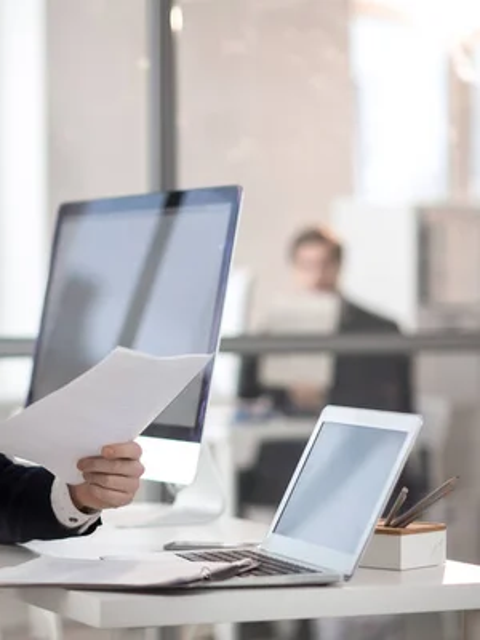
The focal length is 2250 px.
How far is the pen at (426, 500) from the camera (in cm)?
287.0
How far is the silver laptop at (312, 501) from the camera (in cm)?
285.3
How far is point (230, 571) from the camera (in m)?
2.73
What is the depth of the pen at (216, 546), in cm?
303.0
